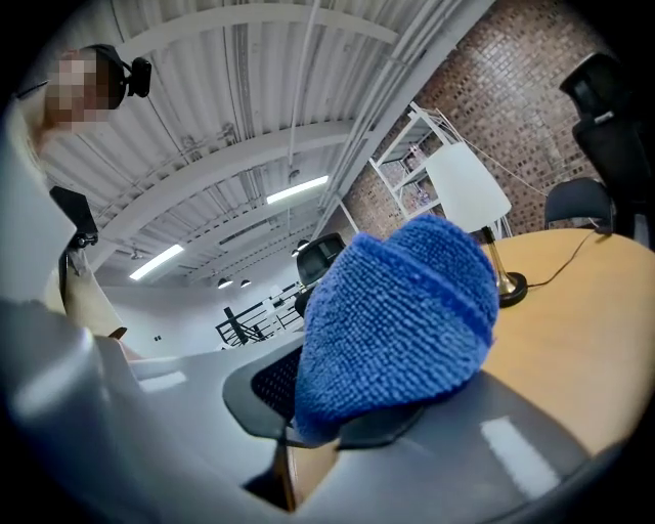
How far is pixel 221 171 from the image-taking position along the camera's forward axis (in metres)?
1.52

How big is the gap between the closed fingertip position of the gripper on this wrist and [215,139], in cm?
239.4

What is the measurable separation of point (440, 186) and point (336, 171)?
3.26 m

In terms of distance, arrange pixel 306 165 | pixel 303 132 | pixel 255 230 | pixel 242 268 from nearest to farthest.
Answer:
pixel 303 132 → pixel 306 165 → pixel 255 230 → pixel 242 268

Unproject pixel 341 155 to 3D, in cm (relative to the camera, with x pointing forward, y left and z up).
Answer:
(257.0, -24.2, 190.9)

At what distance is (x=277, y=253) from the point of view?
4991mm

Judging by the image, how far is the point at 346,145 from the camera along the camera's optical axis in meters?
2.32

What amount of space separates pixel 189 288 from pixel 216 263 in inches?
47.81

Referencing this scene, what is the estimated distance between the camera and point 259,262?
188.16 inches

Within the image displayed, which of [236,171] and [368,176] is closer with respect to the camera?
[236,171]

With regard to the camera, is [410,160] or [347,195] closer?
[410,160]

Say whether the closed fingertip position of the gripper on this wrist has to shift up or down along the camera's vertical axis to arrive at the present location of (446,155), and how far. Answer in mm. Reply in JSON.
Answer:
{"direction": "up", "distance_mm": 270}

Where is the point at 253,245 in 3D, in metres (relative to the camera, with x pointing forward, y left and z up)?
(4.511, 2.319, 0.389)

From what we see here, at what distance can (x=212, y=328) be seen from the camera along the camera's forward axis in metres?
3.93

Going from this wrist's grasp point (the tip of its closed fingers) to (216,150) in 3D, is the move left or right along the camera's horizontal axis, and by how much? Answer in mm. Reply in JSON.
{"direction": "left", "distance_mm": 1458}

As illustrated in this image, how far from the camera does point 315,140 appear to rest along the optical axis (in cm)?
193.1

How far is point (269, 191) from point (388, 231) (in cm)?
279.3

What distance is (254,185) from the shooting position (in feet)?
8.70

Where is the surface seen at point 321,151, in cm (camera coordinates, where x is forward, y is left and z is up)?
(269.1, 12.6, 207.2)

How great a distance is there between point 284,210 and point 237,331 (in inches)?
130.38

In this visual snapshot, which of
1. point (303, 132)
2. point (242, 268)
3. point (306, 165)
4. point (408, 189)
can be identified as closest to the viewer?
point (303, 132)

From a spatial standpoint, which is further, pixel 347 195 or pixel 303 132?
pixel 347 195

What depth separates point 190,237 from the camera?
2.79 m

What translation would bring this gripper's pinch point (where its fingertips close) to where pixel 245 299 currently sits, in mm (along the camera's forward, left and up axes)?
(4421, 2654, -1283)

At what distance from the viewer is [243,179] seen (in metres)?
2.32

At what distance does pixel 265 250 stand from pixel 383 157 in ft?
14.09

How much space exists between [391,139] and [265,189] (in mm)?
2591
